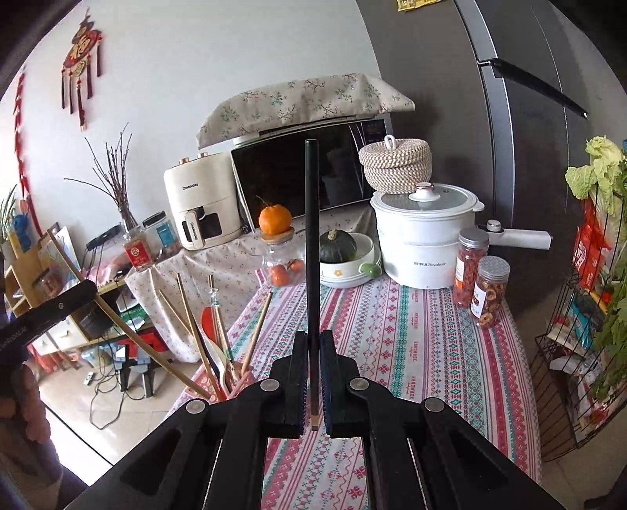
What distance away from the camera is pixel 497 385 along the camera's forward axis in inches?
9.80

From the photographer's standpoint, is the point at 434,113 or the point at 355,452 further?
the point at 434,113

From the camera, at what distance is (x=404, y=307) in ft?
1.468

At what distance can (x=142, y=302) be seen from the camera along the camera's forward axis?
724 mm

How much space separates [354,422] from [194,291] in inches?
31.71

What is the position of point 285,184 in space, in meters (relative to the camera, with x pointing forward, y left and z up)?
(0.623, 0.080, 0.248)

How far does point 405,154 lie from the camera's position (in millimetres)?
404

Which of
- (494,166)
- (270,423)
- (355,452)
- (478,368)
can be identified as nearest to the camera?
(270,423)

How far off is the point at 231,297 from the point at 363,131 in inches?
26.52

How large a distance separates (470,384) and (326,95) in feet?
2.280

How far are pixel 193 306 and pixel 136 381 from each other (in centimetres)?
51.2

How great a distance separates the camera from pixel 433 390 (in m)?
0.288

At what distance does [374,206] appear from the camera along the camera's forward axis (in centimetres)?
45.7

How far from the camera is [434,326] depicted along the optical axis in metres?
0.387

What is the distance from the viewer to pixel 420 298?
1.496 ft

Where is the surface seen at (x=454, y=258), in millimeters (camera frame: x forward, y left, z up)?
(402, -263, 33)

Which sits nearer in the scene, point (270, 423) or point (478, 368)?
point (270, 423)

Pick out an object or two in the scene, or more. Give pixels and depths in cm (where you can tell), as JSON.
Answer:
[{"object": "black chopstick", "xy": [312, 235], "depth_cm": 9.8}, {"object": "long pale stick", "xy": [117, 318]}]
